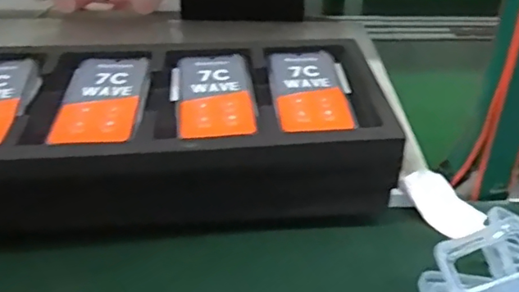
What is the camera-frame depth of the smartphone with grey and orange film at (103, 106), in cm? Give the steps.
Edges: (46, 143), (147, 59)
True size across the view ≈ 13.6 cm
Size in the image = √((147 - 46)² + (143 - 59)²) = 131 px
Focal length ≈ 550 px
Distance from the camera = focal length × true size / size in the image = 550 × 13.6 / 131 = 57.1 cm
